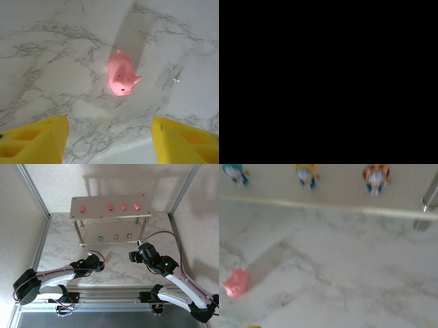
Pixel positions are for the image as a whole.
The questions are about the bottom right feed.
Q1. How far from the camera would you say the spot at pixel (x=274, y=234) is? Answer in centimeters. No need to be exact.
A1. 38 centimeters

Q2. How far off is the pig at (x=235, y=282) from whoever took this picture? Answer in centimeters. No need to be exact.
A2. 33 centimeters

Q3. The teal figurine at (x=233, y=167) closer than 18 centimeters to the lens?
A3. No

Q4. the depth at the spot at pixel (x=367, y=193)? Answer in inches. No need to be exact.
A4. 12 inches

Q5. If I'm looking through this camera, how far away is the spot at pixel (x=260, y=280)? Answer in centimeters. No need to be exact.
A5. 35 centimeters

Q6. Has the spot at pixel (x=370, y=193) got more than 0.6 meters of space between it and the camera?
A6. No

